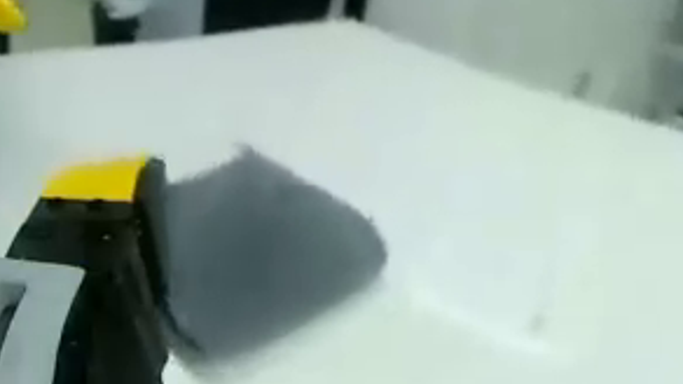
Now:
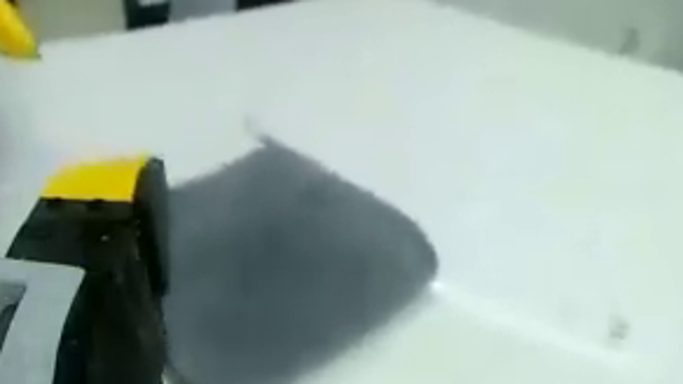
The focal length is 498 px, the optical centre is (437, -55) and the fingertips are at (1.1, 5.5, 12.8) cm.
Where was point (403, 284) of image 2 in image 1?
[359, 270]
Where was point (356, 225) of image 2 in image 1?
[320, 220]
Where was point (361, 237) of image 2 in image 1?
[325, 229]
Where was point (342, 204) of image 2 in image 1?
[308, 202]
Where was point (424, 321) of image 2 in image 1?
[376, 303]
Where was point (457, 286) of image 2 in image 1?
[404, 277]
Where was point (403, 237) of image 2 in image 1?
[360, 233]
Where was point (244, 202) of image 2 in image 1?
[229, 196]
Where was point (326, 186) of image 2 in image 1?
[294, 187]
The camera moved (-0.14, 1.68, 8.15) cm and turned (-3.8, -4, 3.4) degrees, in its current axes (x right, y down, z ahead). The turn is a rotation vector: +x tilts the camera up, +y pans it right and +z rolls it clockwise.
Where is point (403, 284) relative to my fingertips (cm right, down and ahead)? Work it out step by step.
Match in image 1: (359, 270)
Lens distortion: too large to triangulate
Depth ~ 27.2 cm
Right of the camera ~ -2.3 cm
Down from the camera ~ 22.3 cm
From the fingertips = (right, down, depth) - fingertips = (-2.3, 22.3, 27.2) - (1.1, 5.5, 12.8) = (-3.4, 16.8, 14.4) cm
Would closing now pinch that exact spot? no
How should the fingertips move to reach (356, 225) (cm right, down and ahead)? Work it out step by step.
Match in image 1: (320, 220)
Lens distortion: too large to triangulate
Depth ~ 29.4 cm
Right of the camera ~ -5.5 cm
Down from the camera ~ 18.9 cm
From the fingertips = (right, down, depth) - fingertips = (-5.5, 18.9, 29.4) - (1.1, 5.5, 12.8) = (-6.6, 13.4, 16.6) cm
Would closing now pinch that exact spot? no
